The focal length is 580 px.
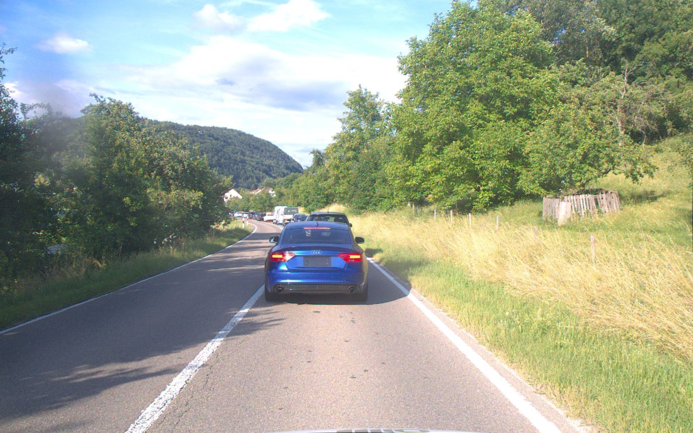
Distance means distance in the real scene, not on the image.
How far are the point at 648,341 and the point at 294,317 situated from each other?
492 centimetres

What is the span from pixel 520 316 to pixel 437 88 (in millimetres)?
24164

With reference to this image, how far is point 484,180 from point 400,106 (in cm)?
593

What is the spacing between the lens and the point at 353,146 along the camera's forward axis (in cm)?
6336

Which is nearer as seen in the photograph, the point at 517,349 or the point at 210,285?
the point at 517,349

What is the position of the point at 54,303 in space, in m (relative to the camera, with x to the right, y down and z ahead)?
(-4.84, 1.41, 9.49)

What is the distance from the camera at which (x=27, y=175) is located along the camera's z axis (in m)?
10.2

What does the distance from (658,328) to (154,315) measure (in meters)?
6.75

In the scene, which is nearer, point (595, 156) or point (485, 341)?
point (485, 341)

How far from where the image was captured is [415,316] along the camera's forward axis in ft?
29.3

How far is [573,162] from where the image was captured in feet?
73.7

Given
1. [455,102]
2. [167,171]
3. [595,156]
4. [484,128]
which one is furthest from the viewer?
[484,128]

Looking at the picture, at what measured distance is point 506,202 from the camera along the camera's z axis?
33677 mm

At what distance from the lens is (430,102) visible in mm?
30893

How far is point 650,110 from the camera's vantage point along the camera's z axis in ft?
113

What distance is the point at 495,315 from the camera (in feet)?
26.1

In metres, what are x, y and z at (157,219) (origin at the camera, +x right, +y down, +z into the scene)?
(-8.58, 0.26, 25.66)

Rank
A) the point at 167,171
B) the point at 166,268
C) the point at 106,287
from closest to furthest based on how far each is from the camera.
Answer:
the point at 106,287
the point at 166,268
the point at 167,171

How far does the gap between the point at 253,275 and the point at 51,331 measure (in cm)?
725

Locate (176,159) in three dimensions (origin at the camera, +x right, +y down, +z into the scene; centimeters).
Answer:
(-884, -256, 2932)

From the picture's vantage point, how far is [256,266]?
1751cm

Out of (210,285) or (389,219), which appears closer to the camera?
(210,285)

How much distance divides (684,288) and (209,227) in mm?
33496
